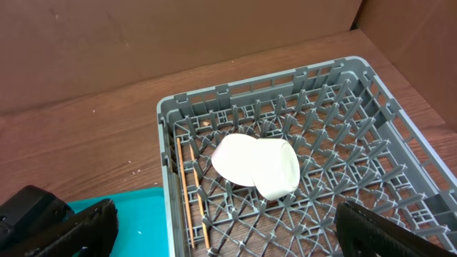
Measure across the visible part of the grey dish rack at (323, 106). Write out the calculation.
Physical span ≈ 49.3 cm
Edges: (162, 161), (436, 153)
Apparent span = √((436 - 162)² + (161 - 153)²) = 274 px
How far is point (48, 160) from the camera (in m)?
0.578
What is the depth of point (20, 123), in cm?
64.7
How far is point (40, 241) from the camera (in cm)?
6.0
